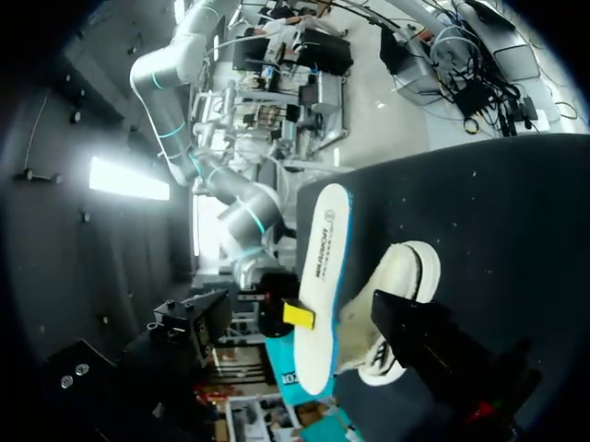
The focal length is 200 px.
Give an estimate of the distance between the surface at (452, 295) and the shoe near (401, 286). In centimeters, please. Number only. Answer: 7.3
What depth would a depth sensor at the camera report for the shoe near (401, 286)? In centimeters, please. Number only. Answer: 20.6
Is the camera closer to the insole near (318, 277) than to the surface at (144, 134)? Answer: yes
Depth of the surface at (149, 185) from the viewer? In centimeters, please. Number only. Answer: 218.6
How far would I have to move to get from the surface at (350, 68) to the insole near (318, 277) in a straight line? In centimeters, please. Number only. Answer: 220.9
